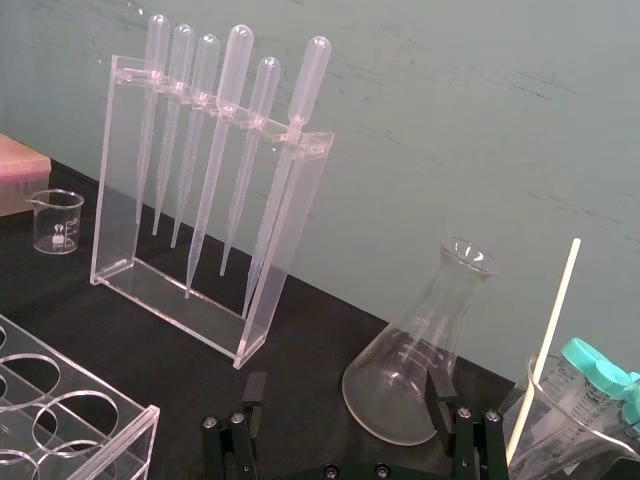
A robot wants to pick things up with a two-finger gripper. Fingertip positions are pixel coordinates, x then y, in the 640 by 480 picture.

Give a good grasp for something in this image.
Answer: [[13, 225], [94, 228]]

